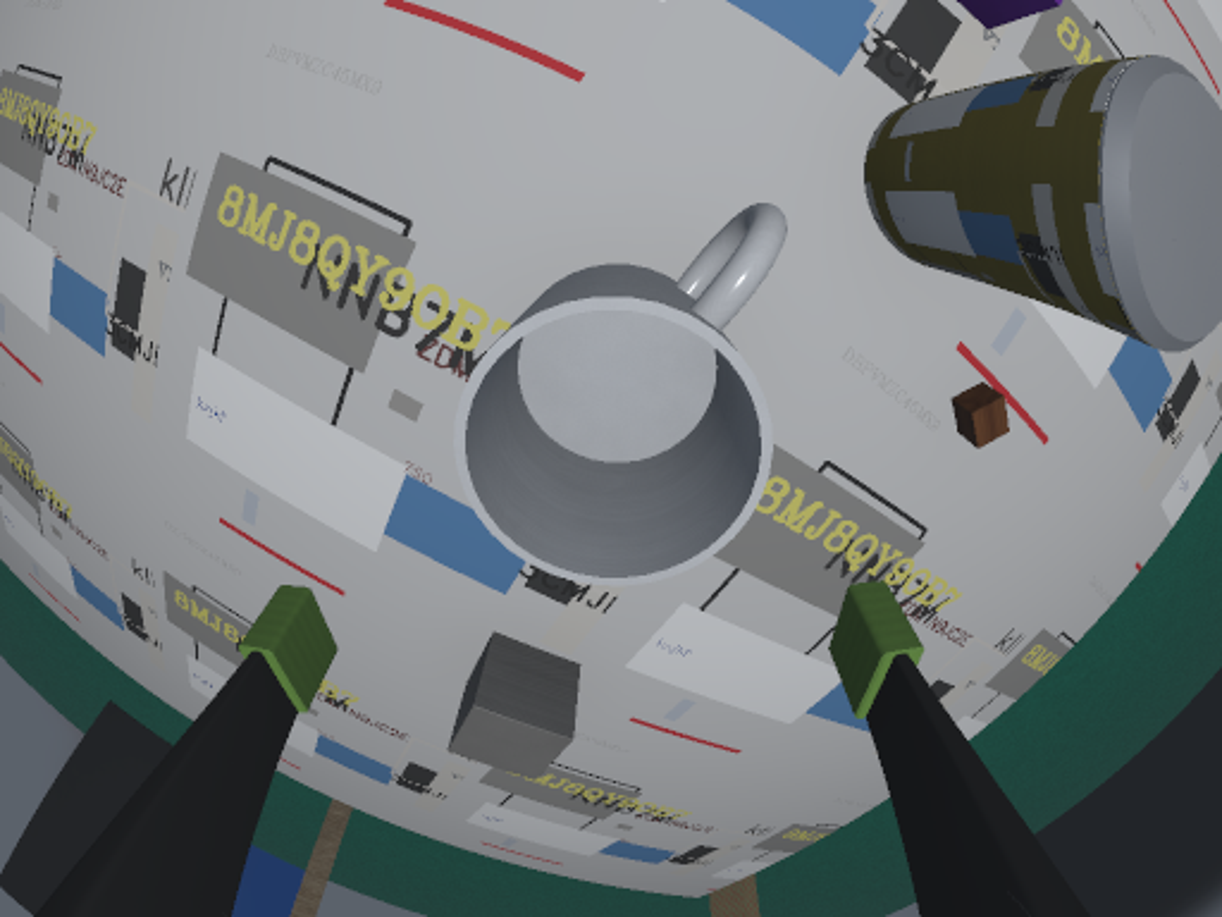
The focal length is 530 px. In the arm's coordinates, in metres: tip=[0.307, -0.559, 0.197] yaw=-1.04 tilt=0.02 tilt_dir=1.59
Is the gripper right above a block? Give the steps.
Block: at (516, 708)
Spot straight below the gripper: (599, 406)
Gap right in the image ≈ -0.042 m
Gap up in the image ≈ -0.133 m
Image right, in the arm's axes = (cos(yaw), sin(yaw)) = (cos(-1.04), sin(-1.04)) = (0.506, -0.862)
Image up, in the arm's axes = (-sin(yaw), cos(yaw)) = (0.862, 0.506)
Move = gap right × image right + gap up × image up = -0.042 × (0.506, -0.862) + (-0.133) × (0.862, 0.506) = (-0.136, -0.031) m
Target = tip + move = (0.307, -0.559) + (-0.136, -0.031) = (0.171, -0.590) m
Length of the move = √((-0.136)² + (-0.031)²) = 0.139 m
Lined up (within 0.02 m)? 0.139 ≥ 0.02, so no
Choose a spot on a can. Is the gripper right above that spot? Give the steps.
Can: at (1068, 192)
Spot straight below the gripper: (599, 406)
Gap right in the image ≈ 0.098 m
Gap up in the image ≈ 0.086 m
Image right, in the arm's axes = (cos(yaw), sin(yaw)) = (cos(-1.04), sin(-1.04)) = (0.506, -0.862)
Image up, in the arm's axes = (-sin(yaw), cos(yaw)) = (0.862, 0.506)
Move = gap right × image right + gap up × image up = 0.098 × (0.506, -0.862) + 0.086 × (0.862, 0.506) = (0.124, -0.041) m
Target = tip + move = (0.307, -0.559) + (0.124, -0.041) = (0.431, -0.600) m
Length of the move = √(0.124² + (-0.041)²) = 0.131 m
Lined up (within 0.02 m)? 0.131 ≥ 0.02, so no
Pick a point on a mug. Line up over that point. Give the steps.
Mug: at (624, 416)
Spot straight below the gripper: (599, 406)
Gap right in the image ≈ 0.010 m
Gap up in the image ≈ -0.005 m
Image right, in the arm's axes = (cos(yaw), sin(yaw)) = (cos(-1.04), sin(-1.04)) = (0.506, -0.862)
Image up, in the arm's axes = (-sin(yaw), cos(yaw)) = (0.862, 0.506)
Move = gap right × image right + gap up × image up = 0.010 × (0.506, -0.862) + (-0.005) × (0.862, 0.506) = (0.001, -0.011) m
Target = tip + move = (0.307, -0.559) + (0.001, -0.011) = (0.308, -0.570) m
Length of the move = √(0.001² + (-0.011)²) = 0.011 m
Already lined up (within 0.02 m)? 0.011 < 0.02, so yes
